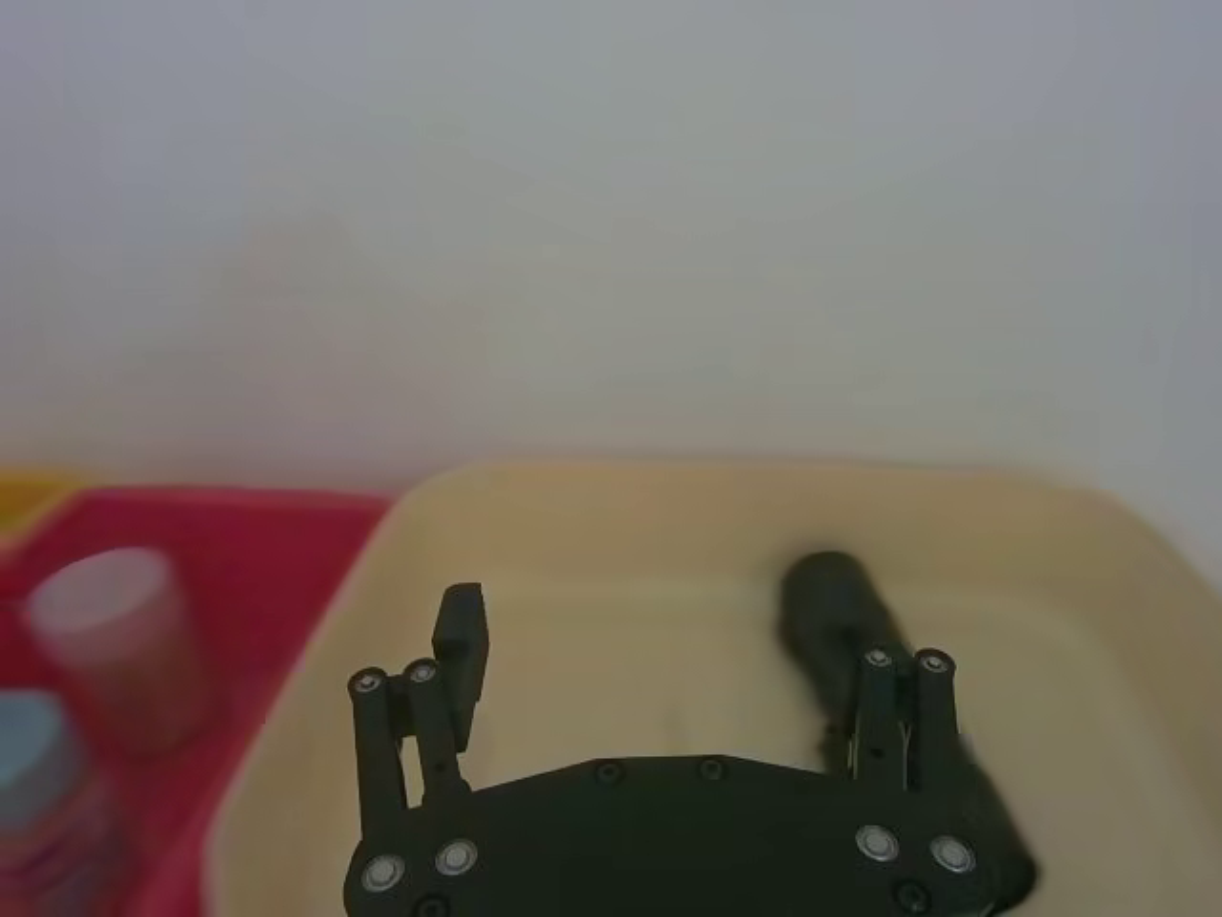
How much length does the pink-lidded jar located at (107, 616) have, in centimeters? Probably 9.1 cm.
